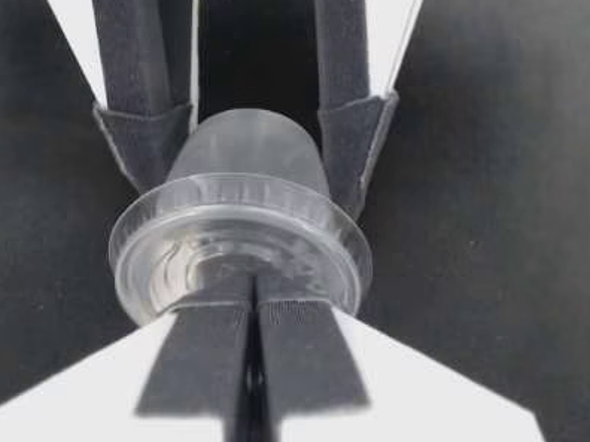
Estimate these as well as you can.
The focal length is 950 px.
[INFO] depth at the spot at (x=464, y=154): 20.2 cm.
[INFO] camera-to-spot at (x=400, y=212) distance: 19.7 cm.
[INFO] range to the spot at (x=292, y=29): 21.3 cm.
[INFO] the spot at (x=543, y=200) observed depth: 19.8 cm.
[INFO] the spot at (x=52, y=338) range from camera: 18.4 cm.
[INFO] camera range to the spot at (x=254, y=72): 20.8 cm.
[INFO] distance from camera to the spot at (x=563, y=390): 18.2 cm.
